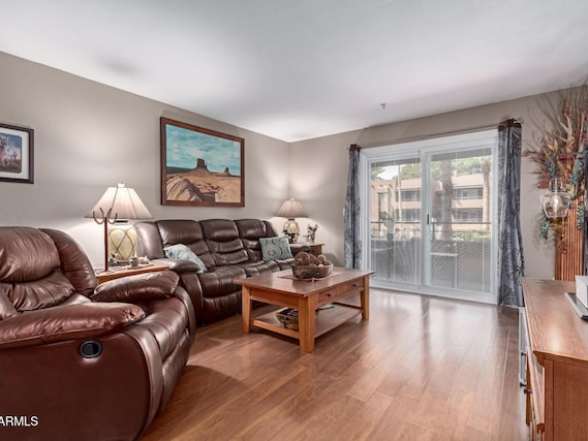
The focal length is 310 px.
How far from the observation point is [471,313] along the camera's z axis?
11.0 feet

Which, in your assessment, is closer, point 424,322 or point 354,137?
point 424,322

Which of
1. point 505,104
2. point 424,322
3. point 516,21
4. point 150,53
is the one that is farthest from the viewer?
point 505,104

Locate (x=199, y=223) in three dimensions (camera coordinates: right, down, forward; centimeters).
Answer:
(-121, 4, 400)

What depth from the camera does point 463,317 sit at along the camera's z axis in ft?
10.5

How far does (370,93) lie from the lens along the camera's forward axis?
3388 mm

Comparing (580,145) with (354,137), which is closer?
(580,145)

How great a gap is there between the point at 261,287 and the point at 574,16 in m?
2.92

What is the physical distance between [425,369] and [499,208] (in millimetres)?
2395

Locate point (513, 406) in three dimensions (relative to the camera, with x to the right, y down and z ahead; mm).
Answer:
(1207, 1024, 1708)

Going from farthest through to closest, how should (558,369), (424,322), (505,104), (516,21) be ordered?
(505,104) → (424,322) → (516,21) → (558,369)

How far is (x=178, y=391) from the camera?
185 cm

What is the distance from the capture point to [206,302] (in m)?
2.99

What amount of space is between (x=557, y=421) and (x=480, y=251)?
3.26m

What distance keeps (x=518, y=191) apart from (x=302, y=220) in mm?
3132

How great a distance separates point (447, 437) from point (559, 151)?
3228 millimetres

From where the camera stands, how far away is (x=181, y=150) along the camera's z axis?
3961 mm

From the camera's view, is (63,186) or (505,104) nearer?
(63,186)

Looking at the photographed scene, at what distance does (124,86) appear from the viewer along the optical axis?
3.27 meters

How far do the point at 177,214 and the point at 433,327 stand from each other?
319 centimetres

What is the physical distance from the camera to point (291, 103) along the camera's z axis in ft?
12.2

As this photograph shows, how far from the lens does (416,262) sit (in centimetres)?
434

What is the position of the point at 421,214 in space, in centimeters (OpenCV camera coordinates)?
(175, -9, 427)
